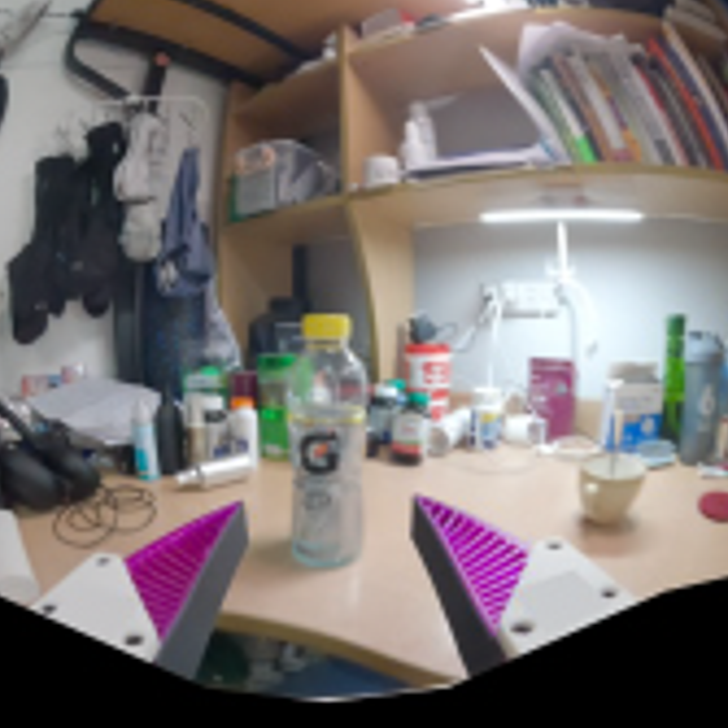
Q1. Which has the larger depth value, the small pale cup at (612, 490) or the bright strip light at (564, 215)?
A1. The bright strip light

Q2. Which has the larger depth value, the surface at (346, 372) or the surface at (590, 228)?
A2. The surface at (590, 228)

Q3. Which has the larger depth value, the pale wooden desk at (364, 603) or the surface at (80, 302)?
A3. The surface at (80, 302)

Q4. Which has the larger depth value, the surface at (63, 294) or the surface at (459, 398)?
A4. The surface at (459, 398)

Q5. Which has the larger depth value, the surface at (241, 586) or the surface at (612, 202)?
A5. The surface at (612, 202)

Q6. how far away is the pale wooden desk at (364, 603) from the bright strip light at (564, 215)
I need it in cm.
A6. 62.8cm

